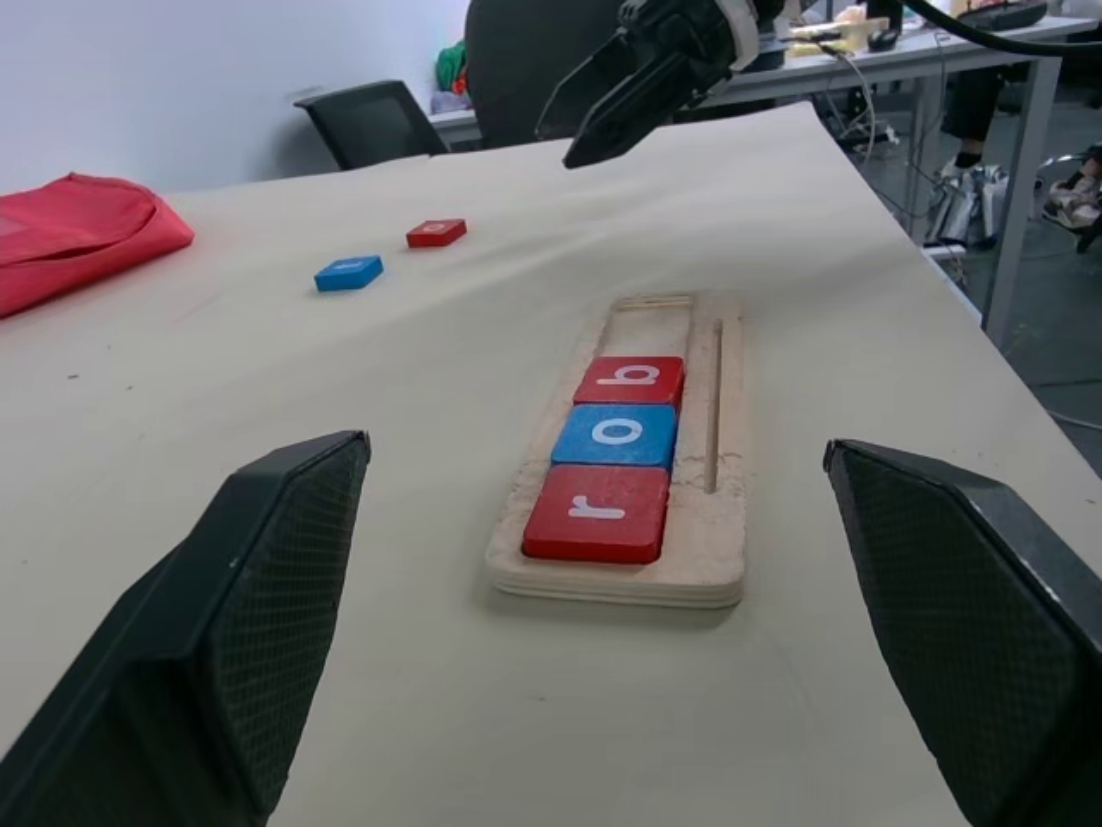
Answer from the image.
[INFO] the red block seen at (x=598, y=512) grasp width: 29 millimetres
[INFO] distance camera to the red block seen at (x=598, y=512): 151 millimetres
